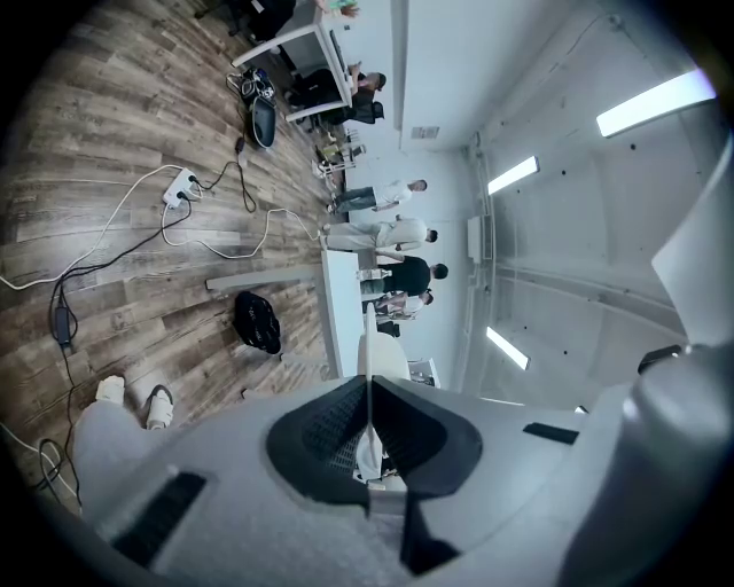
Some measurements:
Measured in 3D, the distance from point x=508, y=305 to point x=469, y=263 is 1.35 m.
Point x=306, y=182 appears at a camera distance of 1.90 m.
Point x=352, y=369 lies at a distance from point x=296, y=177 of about 2.02 m.
